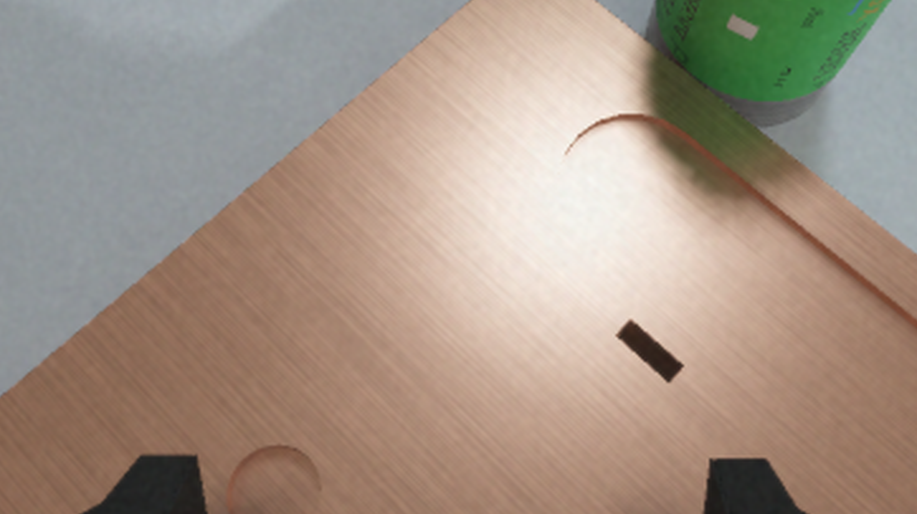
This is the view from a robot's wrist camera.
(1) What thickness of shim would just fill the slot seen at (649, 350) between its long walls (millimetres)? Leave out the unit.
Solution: 6
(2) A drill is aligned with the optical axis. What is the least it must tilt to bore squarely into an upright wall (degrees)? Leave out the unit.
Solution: 70
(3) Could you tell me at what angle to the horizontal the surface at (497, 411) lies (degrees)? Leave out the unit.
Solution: 0
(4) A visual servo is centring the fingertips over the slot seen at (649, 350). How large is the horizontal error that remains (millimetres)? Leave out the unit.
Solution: 56
